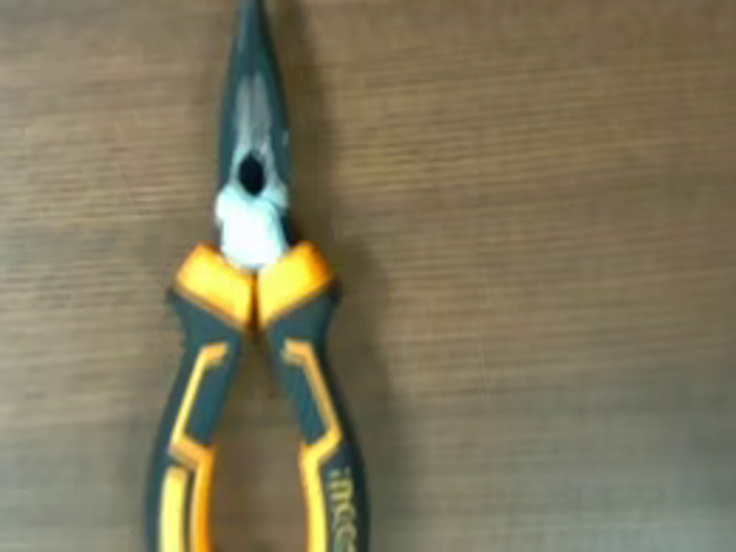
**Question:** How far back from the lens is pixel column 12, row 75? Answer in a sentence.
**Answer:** In camera coordinates, pixel column 12, row 75 has a depth of 23.2 cm.

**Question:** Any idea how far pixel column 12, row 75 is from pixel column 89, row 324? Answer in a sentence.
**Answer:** The 3D distance between pixel column 12, row 75 and pixel column 89, row 324 comes to 6.4 cm.

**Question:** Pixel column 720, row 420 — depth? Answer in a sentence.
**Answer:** From the viewpoint of this photo, pixel column 720, row 420 is 24.8 cm away.

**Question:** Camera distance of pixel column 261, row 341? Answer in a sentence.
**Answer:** Pixel column 261, row 341 appears at a camera distance of 23.5 cm.

